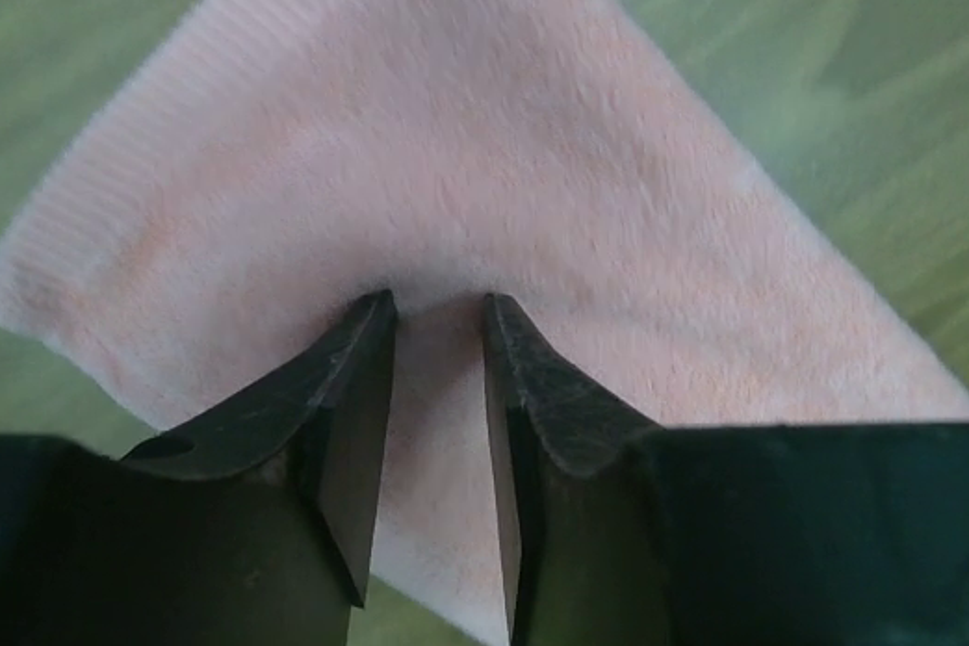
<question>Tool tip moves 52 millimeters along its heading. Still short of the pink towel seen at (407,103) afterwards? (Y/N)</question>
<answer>N</answer>
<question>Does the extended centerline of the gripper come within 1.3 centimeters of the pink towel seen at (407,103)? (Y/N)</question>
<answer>N</answer>
